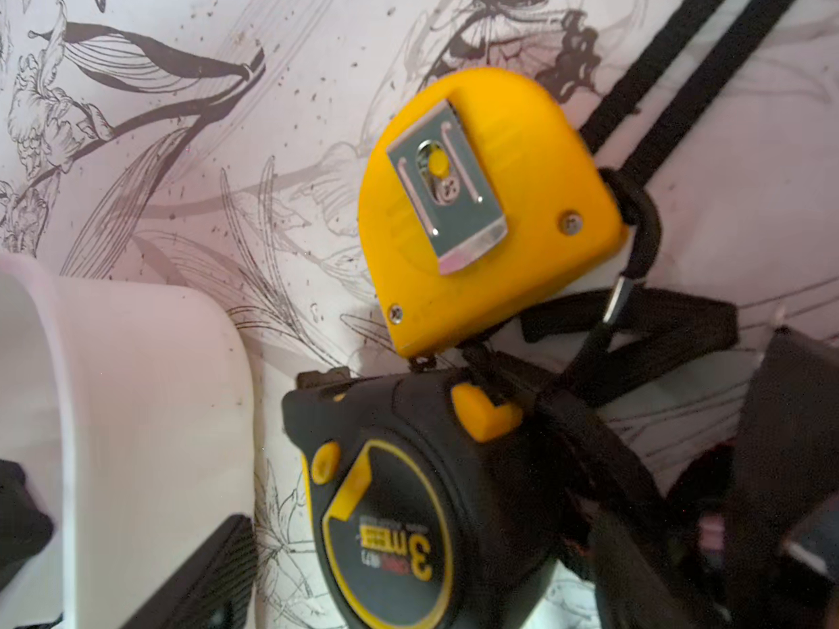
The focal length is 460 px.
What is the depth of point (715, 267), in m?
0.096
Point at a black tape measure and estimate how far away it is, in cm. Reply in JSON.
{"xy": [431, 485], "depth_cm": 9.4}
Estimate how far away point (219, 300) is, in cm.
19.1
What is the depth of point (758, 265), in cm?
9.2
